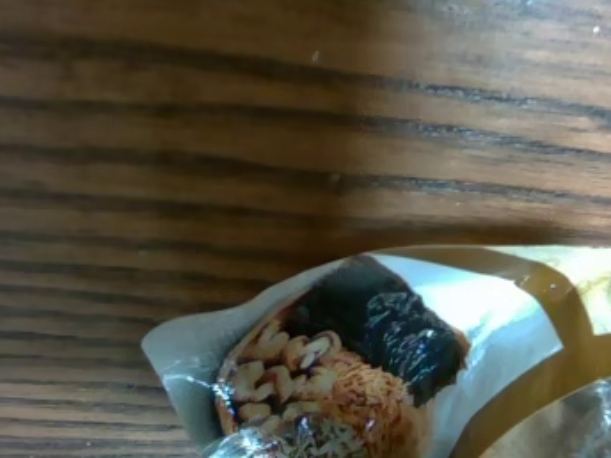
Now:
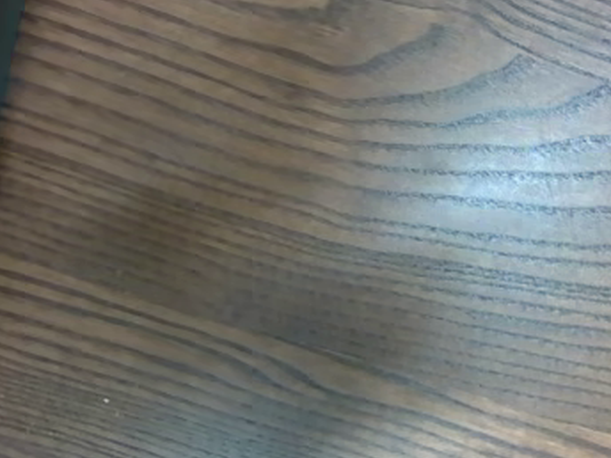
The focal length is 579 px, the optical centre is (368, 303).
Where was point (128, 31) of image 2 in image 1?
out of view
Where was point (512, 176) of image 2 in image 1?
out of view
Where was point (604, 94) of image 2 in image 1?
out of view
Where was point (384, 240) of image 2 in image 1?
out of view
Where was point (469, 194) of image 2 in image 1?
out of view
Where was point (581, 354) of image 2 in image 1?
out of view
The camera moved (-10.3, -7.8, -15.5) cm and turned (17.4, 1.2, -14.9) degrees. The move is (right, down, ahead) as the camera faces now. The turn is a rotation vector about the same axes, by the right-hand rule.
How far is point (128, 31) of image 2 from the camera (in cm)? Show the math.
Match in image 1: out of view, so can't triangulate
Depth ~ 19.2 cm
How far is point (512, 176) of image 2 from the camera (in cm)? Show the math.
Match in image 1: out of view, so can't triangulate
Depth ~ 20.3 cm
